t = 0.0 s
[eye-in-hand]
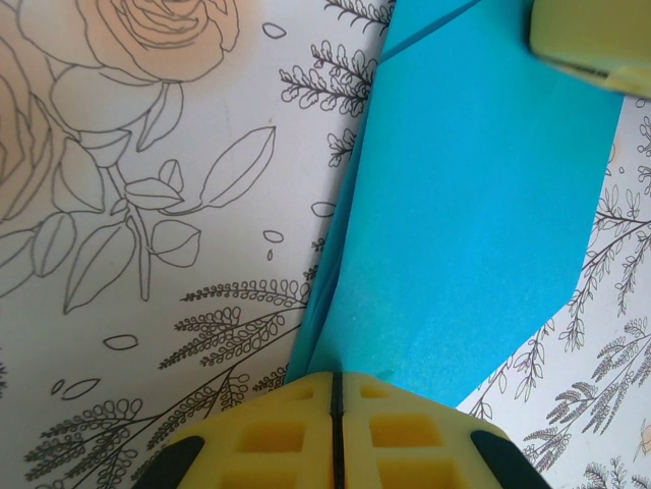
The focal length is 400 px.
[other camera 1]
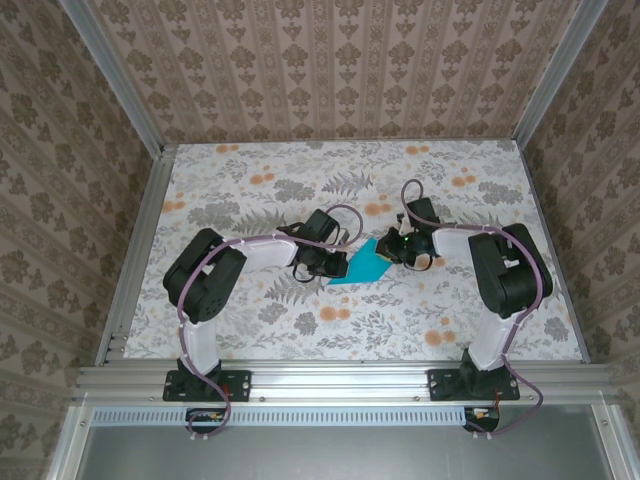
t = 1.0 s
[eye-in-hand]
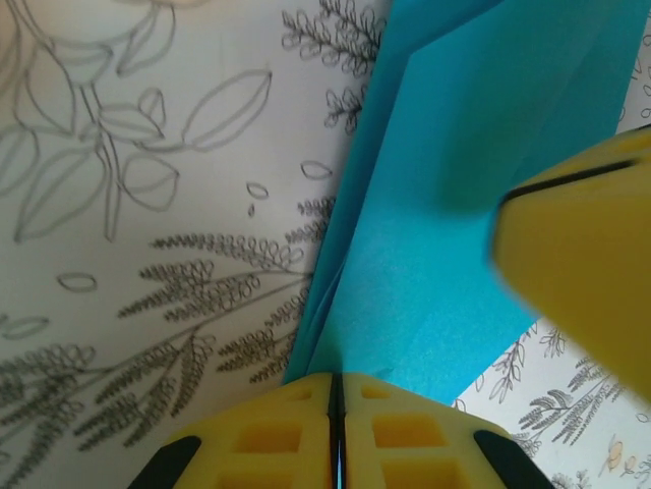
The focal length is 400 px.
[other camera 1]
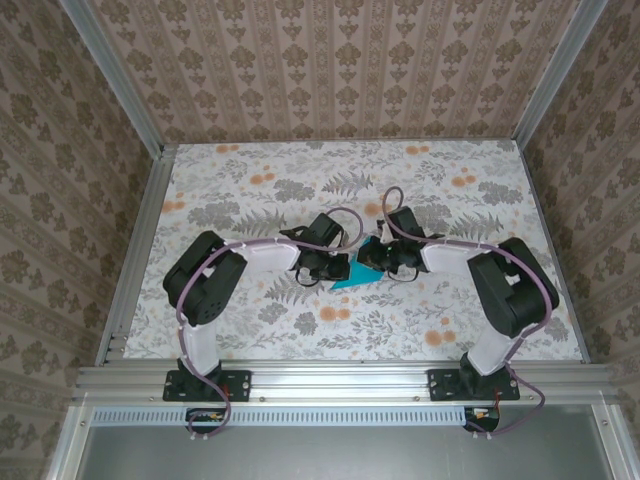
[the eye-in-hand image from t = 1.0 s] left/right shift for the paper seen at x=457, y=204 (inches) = 1.2 to the right
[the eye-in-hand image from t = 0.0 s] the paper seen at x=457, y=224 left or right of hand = right
